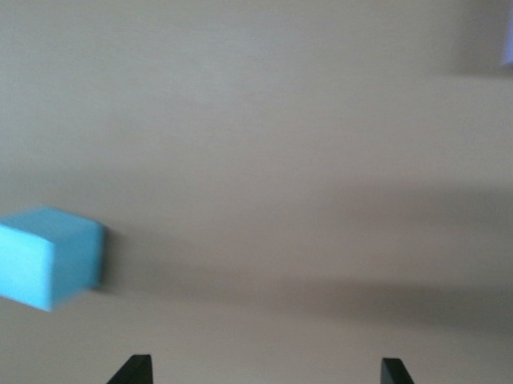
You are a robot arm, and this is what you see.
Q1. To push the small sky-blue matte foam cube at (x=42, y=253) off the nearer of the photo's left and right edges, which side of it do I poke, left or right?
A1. right

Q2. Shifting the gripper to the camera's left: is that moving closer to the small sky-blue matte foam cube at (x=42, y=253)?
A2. yes

